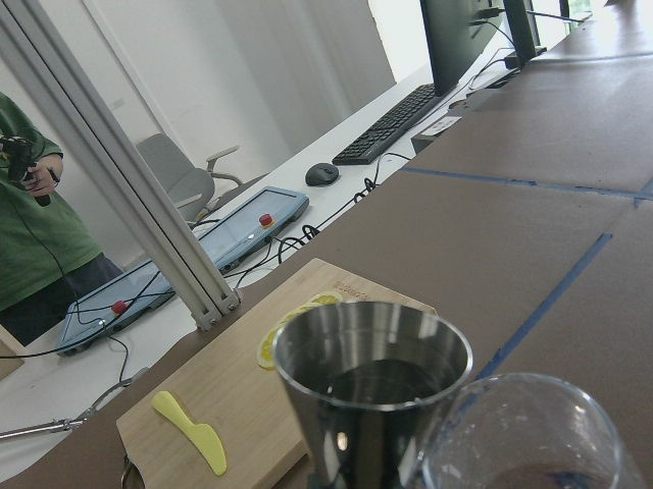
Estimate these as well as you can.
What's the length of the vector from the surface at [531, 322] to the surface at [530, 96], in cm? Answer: About 56.8 cm.
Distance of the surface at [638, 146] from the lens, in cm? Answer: Roughly 59.9 cm from the viewpoint.
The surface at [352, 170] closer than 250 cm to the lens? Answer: yep
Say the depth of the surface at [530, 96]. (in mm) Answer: Looks like 862 mm.
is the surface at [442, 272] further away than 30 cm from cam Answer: yep
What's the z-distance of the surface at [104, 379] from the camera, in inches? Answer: Somewhere near 35.5 in.
